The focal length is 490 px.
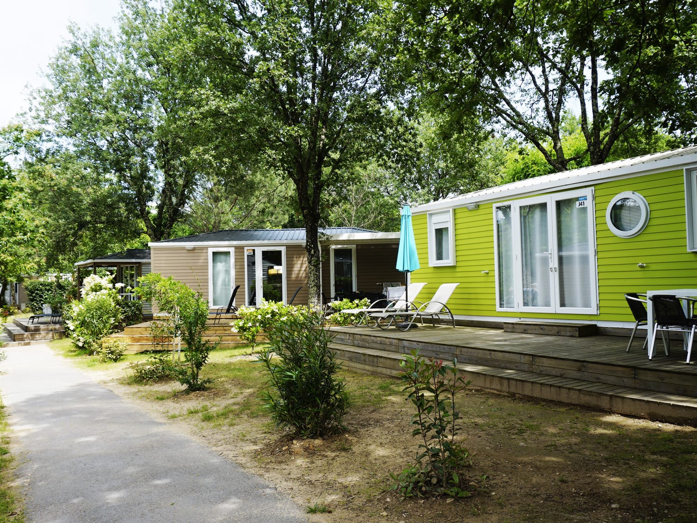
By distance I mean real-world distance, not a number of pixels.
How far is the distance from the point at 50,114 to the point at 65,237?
4799 millimetres

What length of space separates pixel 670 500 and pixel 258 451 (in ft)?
9.54

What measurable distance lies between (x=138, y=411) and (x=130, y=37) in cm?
1811

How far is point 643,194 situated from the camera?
6527 millimetres

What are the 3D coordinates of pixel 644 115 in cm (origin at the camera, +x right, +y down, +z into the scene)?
(307, -151, 515)

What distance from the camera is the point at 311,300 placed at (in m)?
13.1

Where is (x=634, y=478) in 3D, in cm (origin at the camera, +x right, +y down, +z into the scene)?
(172, 131, 299)

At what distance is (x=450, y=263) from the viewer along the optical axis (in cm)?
931

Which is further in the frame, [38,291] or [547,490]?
[38,291]

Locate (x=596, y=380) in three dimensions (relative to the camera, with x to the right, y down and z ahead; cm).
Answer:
(237, 113, 474)

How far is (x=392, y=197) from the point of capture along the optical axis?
26270 mm

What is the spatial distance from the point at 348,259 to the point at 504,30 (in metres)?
11.5

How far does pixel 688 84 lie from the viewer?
11.9 metres

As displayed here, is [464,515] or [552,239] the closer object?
[464,515]

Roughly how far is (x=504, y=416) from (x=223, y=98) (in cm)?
1051

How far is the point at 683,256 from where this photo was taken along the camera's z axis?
611cm

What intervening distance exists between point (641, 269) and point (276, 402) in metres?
5.14

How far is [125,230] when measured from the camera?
2005 centimetres

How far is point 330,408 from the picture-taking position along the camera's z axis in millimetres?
4292

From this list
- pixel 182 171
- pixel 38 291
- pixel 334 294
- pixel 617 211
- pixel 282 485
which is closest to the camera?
pixel 282 485

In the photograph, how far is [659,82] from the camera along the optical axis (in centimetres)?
806

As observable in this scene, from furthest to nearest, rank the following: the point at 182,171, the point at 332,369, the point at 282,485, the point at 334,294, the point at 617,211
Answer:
the point at 182,171 → the point at 334,294 → the point at 617,211 → the point at 332,369 → the point at 282,485

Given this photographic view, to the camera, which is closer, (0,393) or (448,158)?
(0,393)
